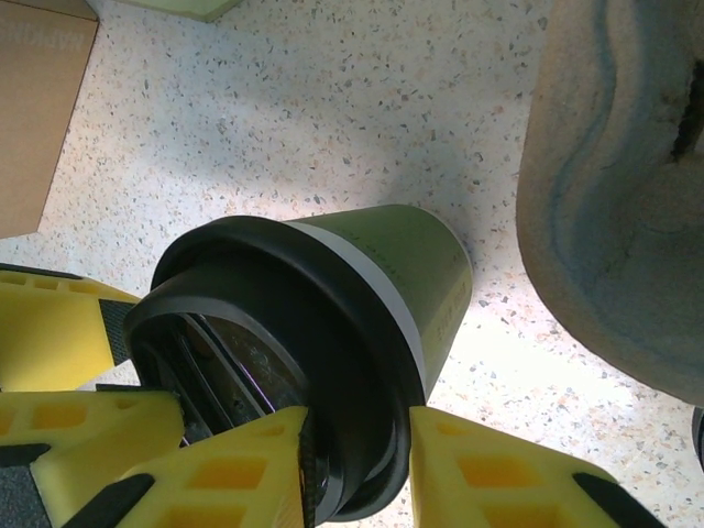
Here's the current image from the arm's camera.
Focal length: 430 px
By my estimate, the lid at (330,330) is 90 mm from the camera.
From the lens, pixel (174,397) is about 116 mm away.
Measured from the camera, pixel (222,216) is 260 mm away.
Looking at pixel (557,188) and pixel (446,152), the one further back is pixel (446,152).
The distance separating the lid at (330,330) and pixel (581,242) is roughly 55 mm.
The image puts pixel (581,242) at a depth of 88 mm.
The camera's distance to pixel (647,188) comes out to 108 mm.
